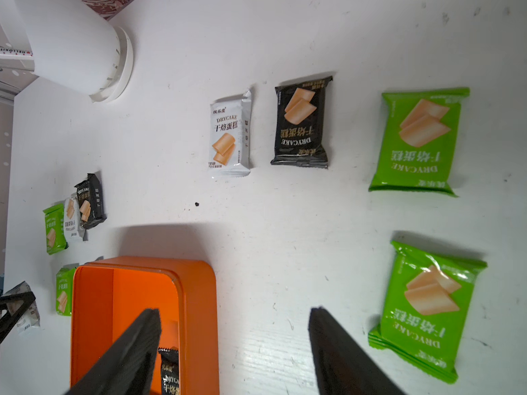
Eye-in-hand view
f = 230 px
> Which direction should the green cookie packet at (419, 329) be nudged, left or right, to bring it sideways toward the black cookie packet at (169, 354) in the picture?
Left.
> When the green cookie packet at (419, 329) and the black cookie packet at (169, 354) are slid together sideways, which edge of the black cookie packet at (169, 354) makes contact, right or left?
Right.
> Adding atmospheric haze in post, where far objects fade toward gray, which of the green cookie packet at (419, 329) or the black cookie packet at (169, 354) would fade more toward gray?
The black cookie packet.
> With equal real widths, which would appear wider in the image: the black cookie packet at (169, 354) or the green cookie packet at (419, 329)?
The green cookie packet.
